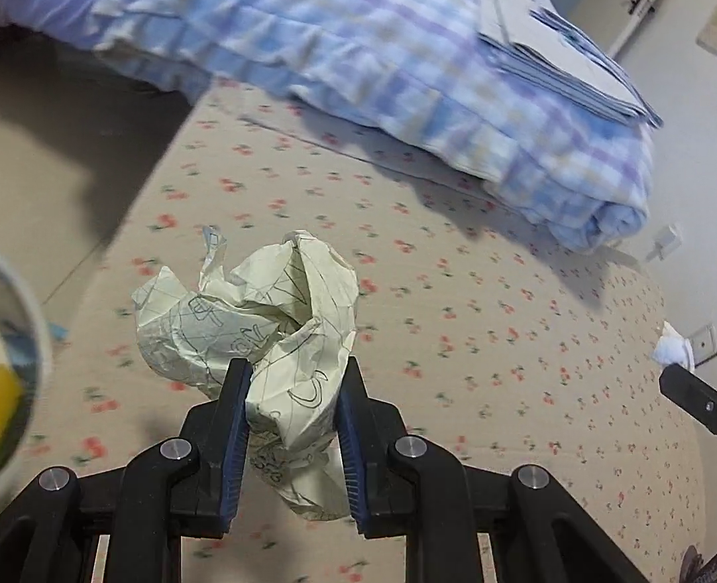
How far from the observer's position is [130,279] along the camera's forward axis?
22.3 cm

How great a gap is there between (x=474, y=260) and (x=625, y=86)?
12.22 inches

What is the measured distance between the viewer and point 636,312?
1.724ft

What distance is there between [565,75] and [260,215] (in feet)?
1.110

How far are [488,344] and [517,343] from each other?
0.039 metres

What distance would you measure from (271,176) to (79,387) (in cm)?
22.1

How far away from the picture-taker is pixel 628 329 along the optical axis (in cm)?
48.3

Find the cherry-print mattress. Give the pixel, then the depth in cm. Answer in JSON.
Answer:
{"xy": [474, 323], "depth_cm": 34.3}

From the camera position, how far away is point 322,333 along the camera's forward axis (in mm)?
103

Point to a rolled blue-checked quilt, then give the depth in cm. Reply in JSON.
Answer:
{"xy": [374, 39], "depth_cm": 33.9}

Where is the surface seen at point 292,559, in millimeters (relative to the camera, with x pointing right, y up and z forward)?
(-30, -145, 185)

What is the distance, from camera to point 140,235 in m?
0.240

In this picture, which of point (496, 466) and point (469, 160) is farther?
point (469, 160)

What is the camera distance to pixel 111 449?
0.563 feet

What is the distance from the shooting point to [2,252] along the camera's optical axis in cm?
44.6

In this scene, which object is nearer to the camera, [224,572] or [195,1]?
[224,572]

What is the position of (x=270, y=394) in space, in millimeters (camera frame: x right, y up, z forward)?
(-21, -25, 96)

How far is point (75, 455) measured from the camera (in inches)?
6.28

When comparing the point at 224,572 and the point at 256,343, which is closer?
the point at 256,343
